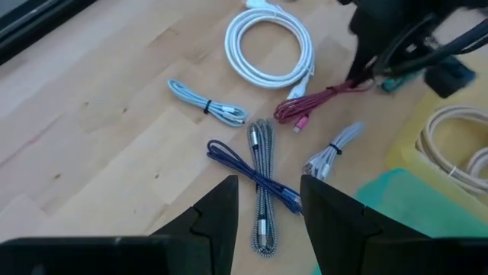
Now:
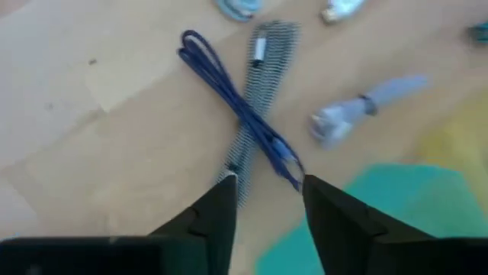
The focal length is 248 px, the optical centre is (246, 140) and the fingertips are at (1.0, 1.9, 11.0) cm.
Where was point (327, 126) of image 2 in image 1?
[315, 170]
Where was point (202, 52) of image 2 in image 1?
[222, 150]
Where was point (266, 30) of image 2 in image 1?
[255, 126]
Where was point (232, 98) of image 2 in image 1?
[248, 172]
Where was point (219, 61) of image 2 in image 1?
[234, 152]
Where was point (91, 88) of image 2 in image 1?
[158, 192]
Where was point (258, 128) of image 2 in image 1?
[270, 185]
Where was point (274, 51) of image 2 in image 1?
[263, 136]
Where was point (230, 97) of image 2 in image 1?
[247, 171]
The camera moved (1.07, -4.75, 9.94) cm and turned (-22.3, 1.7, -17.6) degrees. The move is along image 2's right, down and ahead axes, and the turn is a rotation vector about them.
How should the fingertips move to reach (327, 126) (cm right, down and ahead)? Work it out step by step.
Match in image 1: (315, 170)
Lens distortion: small
Corrected for the turn = (315, 170) rotated by (22.3, -1.7, 17.6) degrees = (311, 92)
Disparity in y = 92 - 126 = -34 px
Pixels from centre = 92 - 140 = -48 px
Depth = (focal length · move down - pixels from centre · move ahead) / disparity = (248 · (-4.75) - (-48) · 9.94) / (-34) = (-1178 - (-477.12)) / (-34) = -700.88 / (-34) = 20.6 cm
Right of the camera = (x - centre x) · depth / focal length = (327 - 246) · 20.6 / 248 = 6.7 cm
Down from the camera = (y - centre y) · depth / focal length = (126 - 140) · 20.6 / 248 = -1.2 cm
From the fingertips = (right, down, depth) - fingertips = (6.7, -1.2, 20.6) - (1.0, 1.9, 11.0) = (5.7, -3.1, 9.6) cm
Between the fingers? no
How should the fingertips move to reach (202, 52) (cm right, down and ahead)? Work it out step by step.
Match in image 1: (222, 150)
Lens distortion: small
Corrected for the turn = (222, 150) rotated by (22.3, -1.7, 17.6) degrees = (226, 41)
Disparity in x = 226 - 202 = 24 px
Pixels from centre = 226 - 246 = -20 px
Depth = (focal length · move right - pixels from centre · move ahead) / disparity = (248 · 1.07 - (-20) · 9.94) / 24 = (265.36 - (-198.8)) / 24 = 464.16 / 24 = 19.3 cm
Right of the camera = (x - centre x) · depth / focal length = (202 - 246) · 19.3 / 248 = -3.4 cm
Down from the camera = (y - centre y) · depth / focal length = (52 - 140) · 19.3 / 248 = -6.8 cm
From the fingertips = (right, down, depth) - fingertips = (-3.4, -6.8, 19.3) - (1.0, 1.9, 11.0) = (-4.4, -8.7, 8.3) cm
Between the fingers? no
